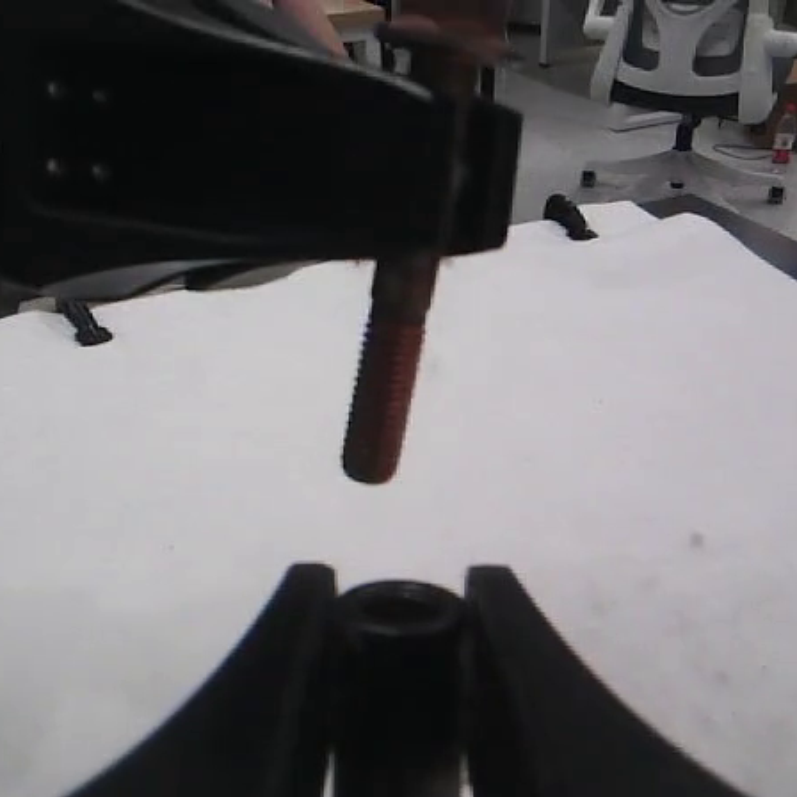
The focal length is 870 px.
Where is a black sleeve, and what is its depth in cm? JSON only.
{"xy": [397, 698], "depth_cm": 10.3}
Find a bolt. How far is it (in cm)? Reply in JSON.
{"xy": [386, 383], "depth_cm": 13.1}
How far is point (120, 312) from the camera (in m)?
0.636
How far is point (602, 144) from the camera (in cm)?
301.7
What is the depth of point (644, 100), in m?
2.311
